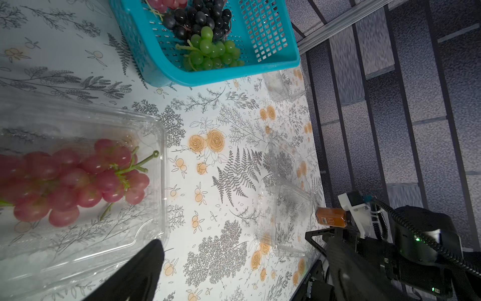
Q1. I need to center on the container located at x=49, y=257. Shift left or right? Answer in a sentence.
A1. The side of the gripper that the container located at x=49, y=257 is on is the left.

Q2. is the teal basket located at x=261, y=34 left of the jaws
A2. No

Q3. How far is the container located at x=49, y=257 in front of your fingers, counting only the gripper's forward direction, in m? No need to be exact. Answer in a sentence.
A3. Only counting the approach direction, the container located at x=49, y=257 is forward of the fingertip plane by 0.03 meters.

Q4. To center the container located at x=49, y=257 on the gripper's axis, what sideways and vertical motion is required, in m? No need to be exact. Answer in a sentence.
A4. To center the container located at x=49, y=257 on the tool axis, the gripper moves 0.18 meters left and 0.06 meters down.

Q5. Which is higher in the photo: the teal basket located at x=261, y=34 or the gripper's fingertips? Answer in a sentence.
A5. In the photo, the teal basket located at x=261, y=34 appears higher than the gripper's fingertips.

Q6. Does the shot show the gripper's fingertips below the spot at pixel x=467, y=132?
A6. Yes.

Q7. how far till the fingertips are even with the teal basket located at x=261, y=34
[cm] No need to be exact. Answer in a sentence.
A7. Along the gripper's pointing direction, the teal basket located at x=261, y=34 lies ahead of the fingertips by 41 centimeters.

